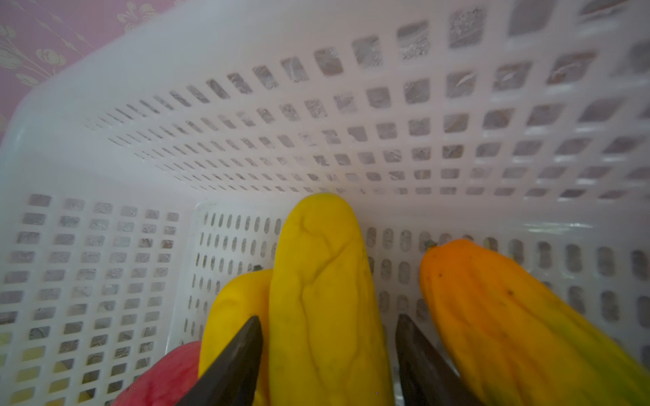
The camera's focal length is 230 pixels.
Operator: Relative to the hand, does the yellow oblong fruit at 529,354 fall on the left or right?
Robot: Right.
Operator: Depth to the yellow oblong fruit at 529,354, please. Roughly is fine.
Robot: 65 millimetres.
